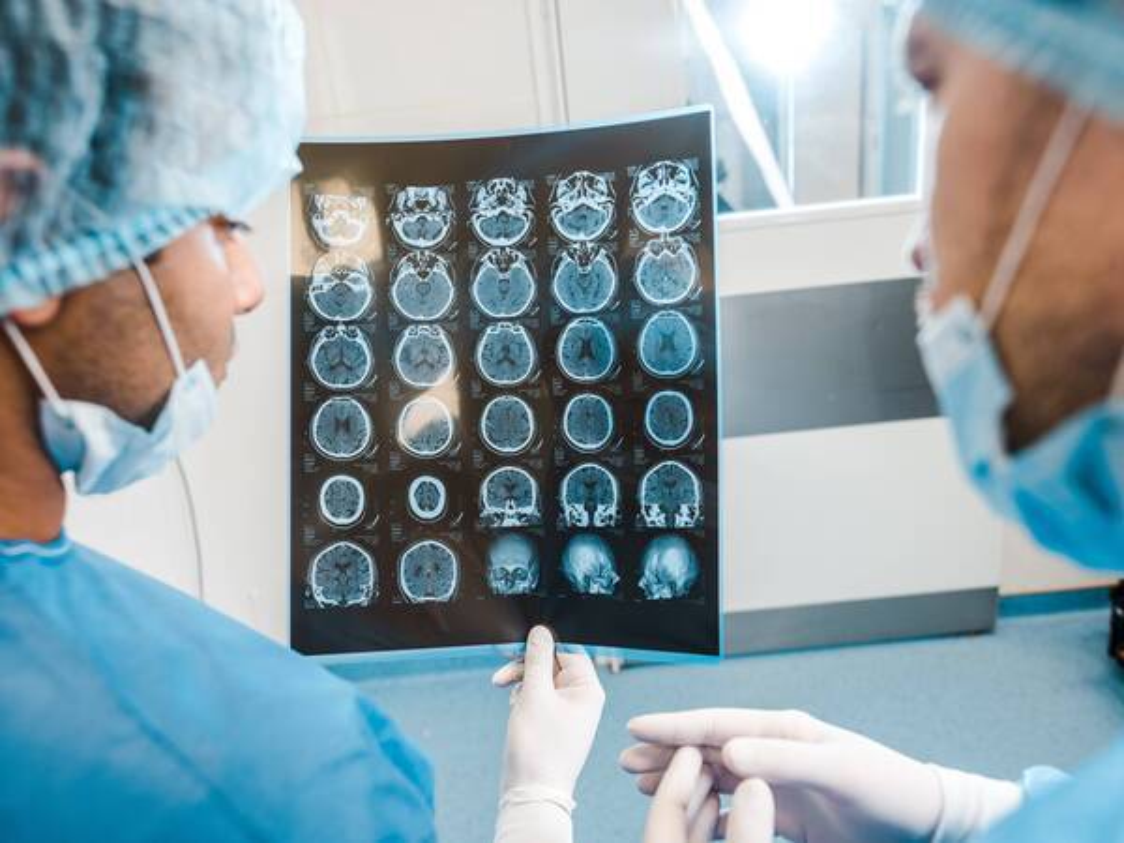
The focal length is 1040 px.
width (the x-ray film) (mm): 347
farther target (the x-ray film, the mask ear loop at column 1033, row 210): x-ray film
